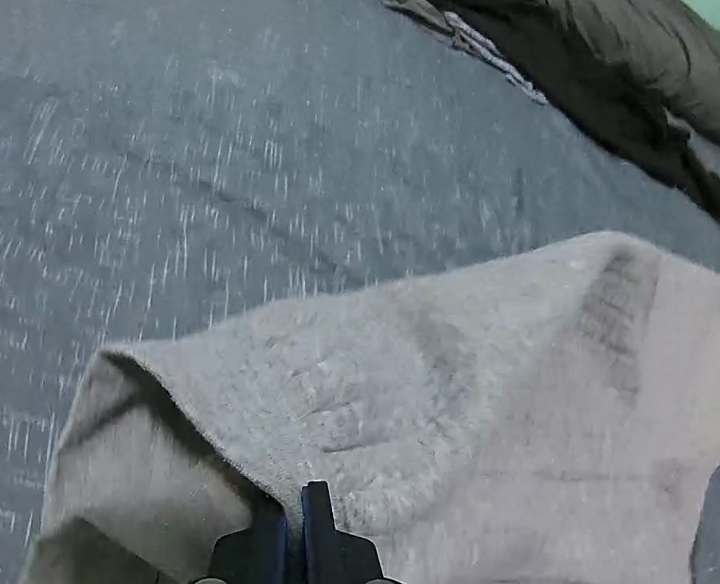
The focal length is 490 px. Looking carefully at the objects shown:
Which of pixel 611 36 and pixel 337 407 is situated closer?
pixel 337 407

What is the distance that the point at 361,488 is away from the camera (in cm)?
13.4

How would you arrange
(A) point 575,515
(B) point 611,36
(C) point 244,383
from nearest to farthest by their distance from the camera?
(C) point 244,383 < (A) point 575,515 < (B) point 611,36

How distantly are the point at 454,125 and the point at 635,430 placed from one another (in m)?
0.26

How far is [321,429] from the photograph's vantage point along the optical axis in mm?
138

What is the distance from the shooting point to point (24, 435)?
0.13 metres

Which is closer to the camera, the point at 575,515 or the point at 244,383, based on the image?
the point at 244,383

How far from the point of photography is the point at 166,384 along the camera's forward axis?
128 millimetres

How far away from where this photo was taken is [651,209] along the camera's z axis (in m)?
0.47

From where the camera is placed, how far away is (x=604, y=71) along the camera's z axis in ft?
1.93

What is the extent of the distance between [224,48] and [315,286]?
23.3 centimetres

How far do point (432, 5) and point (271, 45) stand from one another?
270 millimetres

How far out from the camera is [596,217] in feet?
1.27

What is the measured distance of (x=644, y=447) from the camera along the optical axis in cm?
22.9

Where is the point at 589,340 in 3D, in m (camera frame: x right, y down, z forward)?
(0.124, 0.022, 0.241)

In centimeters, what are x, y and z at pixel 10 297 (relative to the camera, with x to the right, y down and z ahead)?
(-13.9, -0.2, 16.1)

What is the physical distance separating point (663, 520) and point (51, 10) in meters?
0.57

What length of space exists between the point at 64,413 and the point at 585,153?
51.8 centimetres

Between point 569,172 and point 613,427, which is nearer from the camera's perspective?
point 613,427

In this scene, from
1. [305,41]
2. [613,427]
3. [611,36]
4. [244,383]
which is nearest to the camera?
[244,383]

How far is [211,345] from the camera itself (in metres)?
0.14

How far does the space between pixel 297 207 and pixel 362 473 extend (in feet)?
0.50

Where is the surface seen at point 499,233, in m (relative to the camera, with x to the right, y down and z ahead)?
(0.090, -0.039, 0.305)
